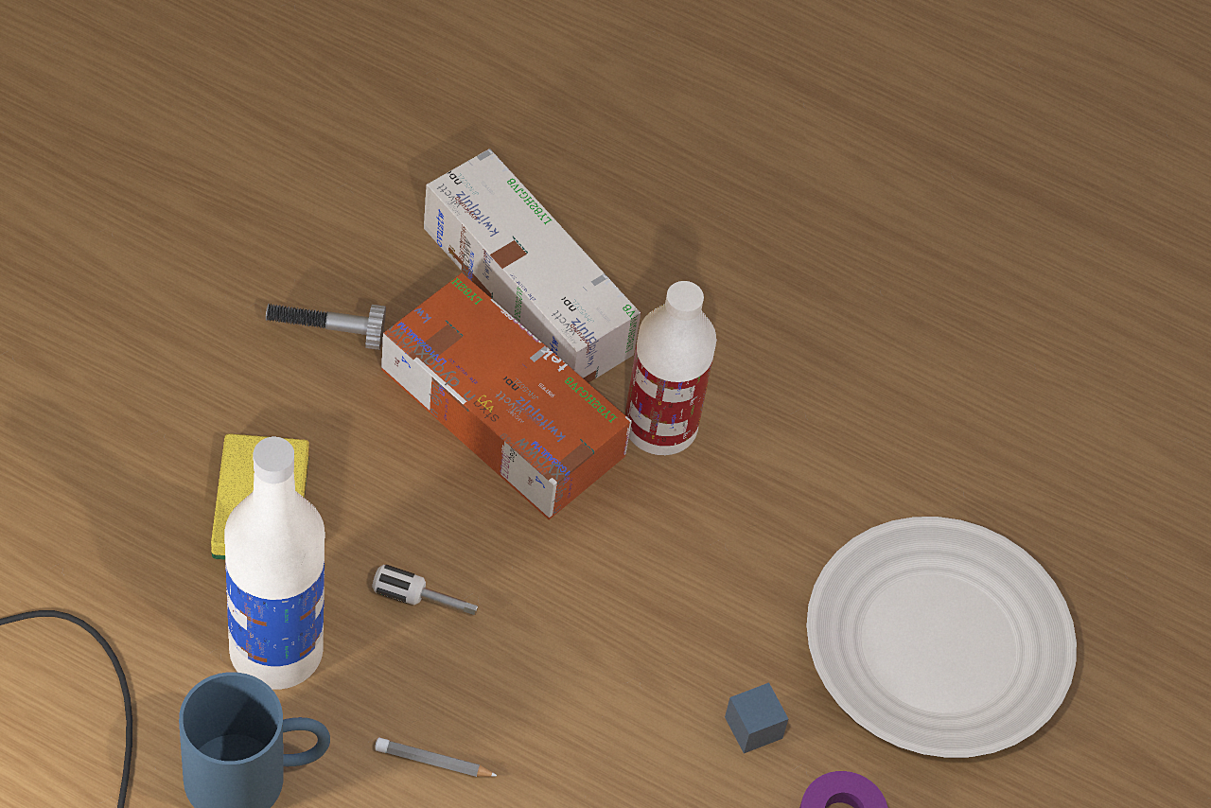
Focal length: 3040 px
Input: does the box at (505, 395) sit further than 12 feet away from the lens
Return JSON.
Output: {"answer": false}
Input: Distance of the plate at (941, 637) relative to the pencil at (431, 758), in feet? Return JSON.
Output: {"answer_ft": 1.4}
Input: how far apart the point at (89, 70) and the box at (505, 395)
[feet] Return JSON.
Output: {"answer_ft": 1.8}
